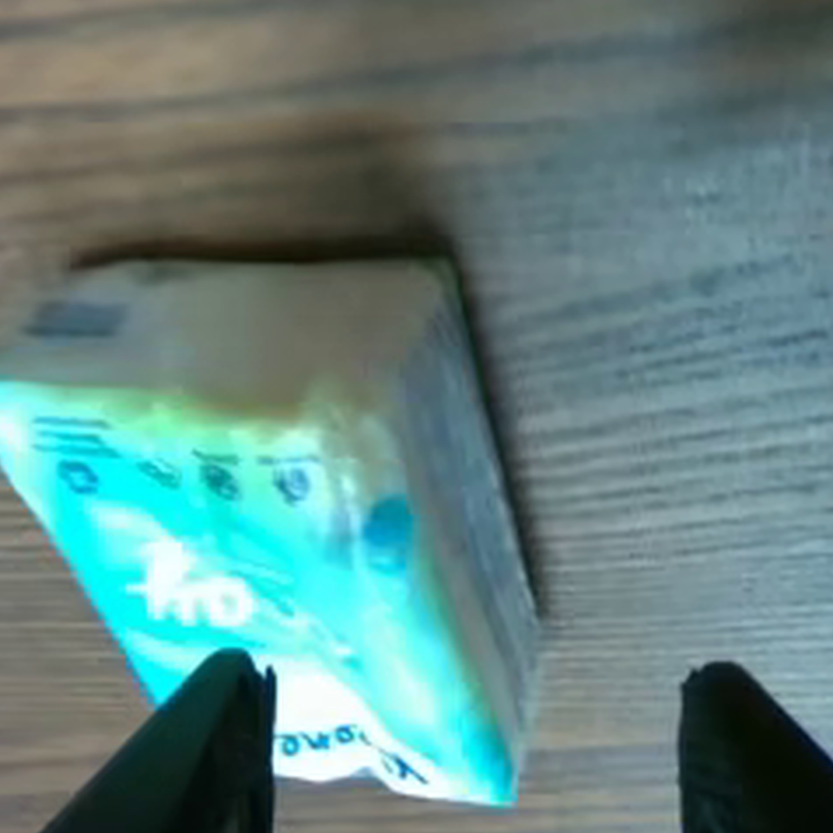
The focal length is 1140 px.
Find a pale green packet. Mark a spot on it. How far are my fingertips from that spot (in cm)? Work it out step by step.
Where the fingertips would meet: at (505, 717), depth ≈ 9.5 cm
Pale green packet: at (225, 411), depth ≈ 11.1 cm
Forward = object depth - fingertip depth = 11.1 - 9.5 = 1.6 cm
Right of the fingertips ≈ -2.7 cm
Down from the fingertips ≈ -2.4 cm
Total distance = √(forward² + right² + down²) = √(1.6² + (-2.7)² + (-2.4)²) = 4.0 cm
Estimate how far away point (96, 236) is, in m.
0.136
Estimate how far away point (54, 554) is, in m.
0.180
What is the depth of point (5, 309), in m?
0.147
